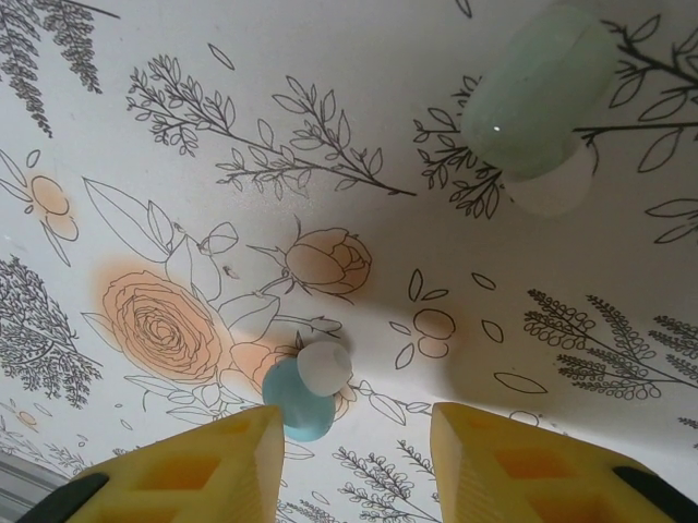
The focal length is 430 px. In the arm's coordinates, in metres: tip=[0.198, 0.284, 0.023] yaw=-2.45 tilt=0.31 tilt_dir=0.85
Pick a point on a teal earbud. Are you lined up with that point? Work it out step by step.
Teal earbud: pixel (297, 401)
Going straight down, the gripper lands at: (372, 382)
Error right in the picture ~ -0.016 m
Error up in the picture ~ -0.002 m
Picture right, in the arm's axes = (cos(yaw), sin(yaw)) = (cos(-2.45), sin(-2.45)) = (-0.770, -0.638)
Picture up, in the arm's axes = (-sin(yaw), cos(yaw)) = (0.638, -0.770)
Move = error right * picture right + error up * picture up = -0.016 * (-0.770, -0.638) + (-0.002) * (0.638, -0.770) = (0.011, 0.012) m
Goal = tip + move = (0.198, 0.284) + (0.011, 0.012) = (0.209, 0.296) m
Distance to move = sqrt(0.011**2 + 0.012**2) = 0.016 m
Lined up (within 0.02 m)? 0.016 < 0.02, so yes
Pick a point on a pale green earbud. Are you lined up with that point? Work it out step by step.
Pale green earbud: pixel (534, 93)
Going straight down, the gripper lands at: (372, 382)
Error right in the picture ~ 0.026 m
Error up in the picture ~ 0.067 m
Picture right, in the arm's axes = (cos(yaw), sin(yaw)) = (cos(-2.45), sin(-2.45)) = (-0.770, -0.638)
Picture up, in the arm's axes = (-sin(yaw), cos(yaw)) = (0.638, -0.770)
Move = error right * picture right + error up * picture up = 0.026 * (-0.770, -0.638) + 0.067 * (0.638, -0.770) = (0.023, -0.068) m
Goal = tip + move = (0.198, 0.284) + (0.023, -0.068) = (0.221, 0.216) m
Distance to move = sqrt(0.023**2 + (-0.068)**2) = 0.072 m
Lined up (within 0.02 m)? 0.072 >= 0.02, so no
